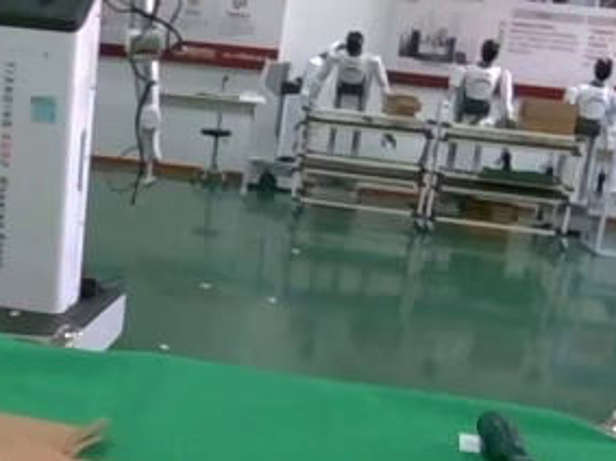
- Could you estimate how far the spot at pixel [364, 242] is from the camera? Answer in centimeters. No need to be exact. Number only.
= 547
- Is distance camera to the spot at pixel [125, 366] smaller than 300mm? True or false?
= false
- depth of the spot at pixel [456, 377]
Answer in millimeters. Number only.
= 3364
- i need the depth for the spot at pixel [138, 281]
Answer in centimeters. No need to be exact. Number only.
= 406
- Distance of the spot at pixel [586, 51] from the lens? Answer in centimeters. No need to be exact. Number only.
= 661
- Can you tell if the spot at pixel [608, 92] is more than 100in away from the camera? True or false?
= true
